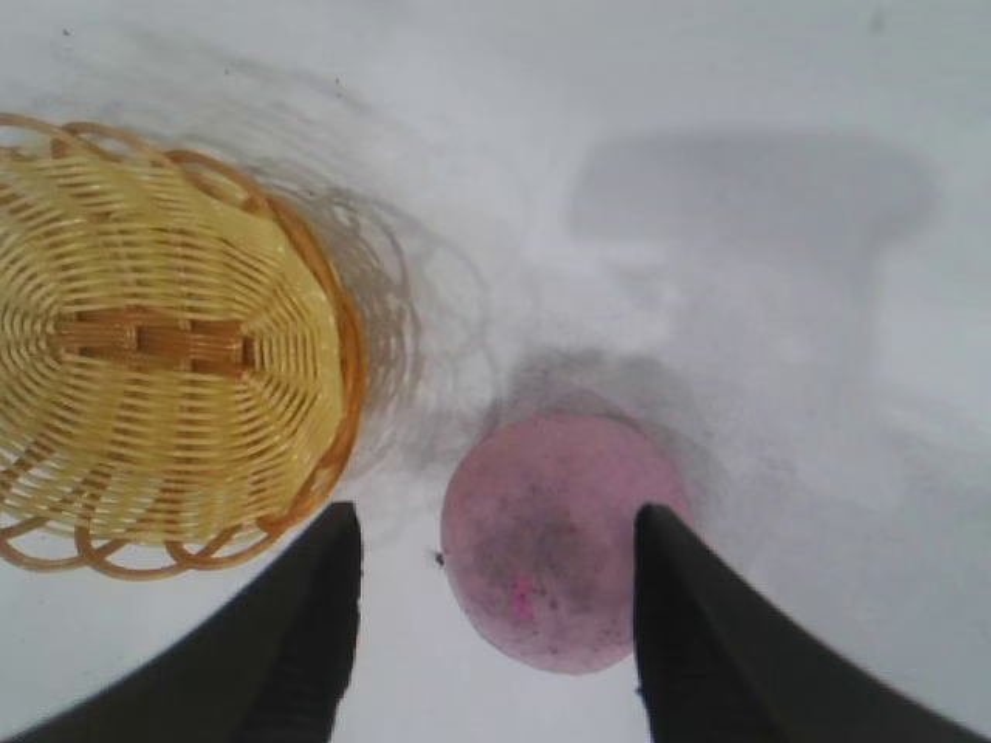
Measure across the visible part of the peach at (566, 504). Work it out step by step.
True size ≈ 6.2 cm
Edge pixels: (504, 652), (604, 415)
Size in pixels = √((604 − 504)² + (652 − 415)²) = 257 px
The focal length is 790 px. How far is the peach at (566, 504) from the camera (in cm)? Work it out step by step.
Distance = focal length × true size ÷ size in pixels = 790 × 6.2 ÷ 257 = 19.1 cm
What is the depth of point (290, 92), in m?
0.24
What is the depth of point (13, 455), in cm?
24.9
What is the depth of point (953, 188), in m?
0.19
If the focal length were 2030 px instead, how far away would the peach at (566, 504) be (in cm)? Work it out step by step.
Distance = focal length × true size ÷ size in pixels = 2030 × 6.2 ÷ 257 = 49.0 cm
